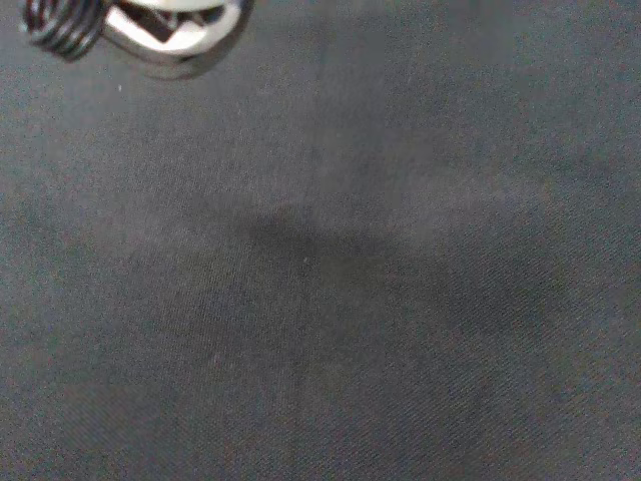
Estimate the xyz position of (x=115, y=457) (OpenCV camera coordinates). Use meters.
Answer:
(-0.049, 0.052, 0.147)

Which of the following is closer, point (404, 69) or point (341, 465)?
point (341, 465)

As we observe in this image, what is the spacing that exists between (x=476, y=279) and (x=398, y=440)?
0.048 metres

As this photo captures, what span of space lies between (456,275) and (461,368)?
0.087ft

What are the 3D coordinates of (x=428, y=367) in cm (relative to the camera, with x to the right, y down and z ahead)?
(2.6, 3.1, 15.0)

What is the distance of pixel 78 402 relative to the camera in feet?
0.514

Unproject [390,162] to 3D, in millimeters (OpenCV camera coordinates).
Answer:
(21, -24, 189)

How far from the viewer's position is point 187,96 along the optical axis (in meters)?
0.218

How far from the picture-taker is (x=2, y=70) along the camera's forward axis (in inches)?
9.41

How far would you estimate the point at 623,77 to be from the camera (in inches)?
7.78

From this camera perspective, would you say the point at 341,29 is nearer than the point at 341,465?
No

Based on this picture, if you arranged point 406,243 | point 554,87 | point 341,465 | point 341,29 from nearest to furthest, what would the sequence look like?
point 341,465
point 406,243
point 554,87
point 341,29

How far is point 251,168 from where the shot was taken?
195 millimetres

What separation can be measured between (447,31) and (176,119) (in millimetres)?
101

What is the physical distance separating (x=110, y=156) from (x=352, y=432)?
123 mm

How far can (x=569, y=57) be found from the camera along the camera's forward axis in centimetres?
20.6

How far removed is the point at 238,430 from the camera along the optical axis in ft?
0.482

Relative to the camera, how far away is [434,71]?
0.688 ft

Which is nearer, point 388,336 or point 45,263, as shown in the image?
point 388,336

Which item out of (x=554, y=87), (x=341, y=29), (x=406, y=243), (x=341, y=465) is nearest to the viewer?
(x=341, y=465)

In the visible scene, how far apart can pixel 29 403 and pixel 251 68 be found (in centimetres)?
13.2

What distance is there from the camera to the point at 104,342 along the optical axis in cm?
16.6

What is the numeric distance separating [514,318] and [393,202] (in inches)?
1.91
